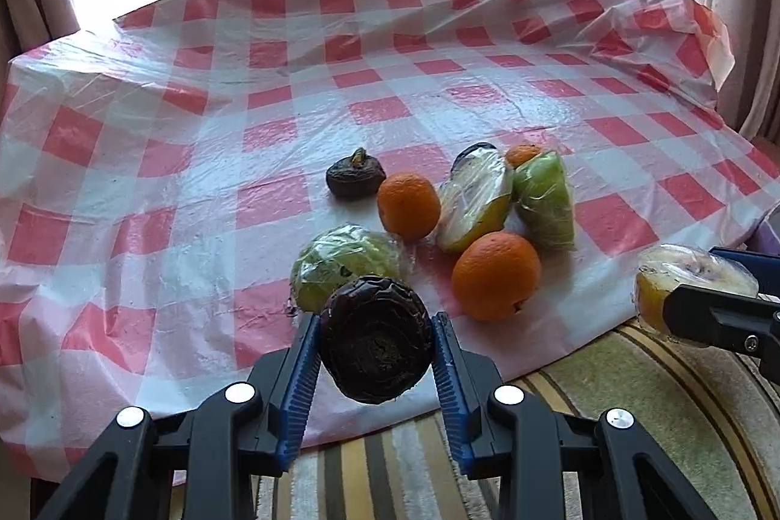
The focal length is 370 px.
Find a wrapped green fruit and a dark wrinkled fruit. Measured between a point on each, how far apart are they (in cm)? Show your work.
Wrapped green fruit: pixel (343, 264), depth ≈ 17.4 cm
Dark wrinkled fruit: pixel (376, 340), depth ≈ 10.7 cm
Gap in the image plane ≈ 2.3 cm
Depth gap = 17.4 - 10.7 = 6.7 cm
Distance = sqrt(gap in the image plane^2 + depth gap^2) = sqrt(2.3^2 + 6.7^2) = 7.1 cm
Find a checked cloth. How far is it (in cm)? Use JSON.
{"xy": [195, 134], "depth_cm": 37.1}
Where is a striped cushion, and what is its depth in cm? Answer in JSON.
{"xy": [663, 406], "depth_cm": 11.4}
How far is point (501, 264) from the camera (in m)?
0.16
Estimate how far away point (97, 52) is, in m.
0.33
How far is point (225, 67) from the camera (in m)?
0.46
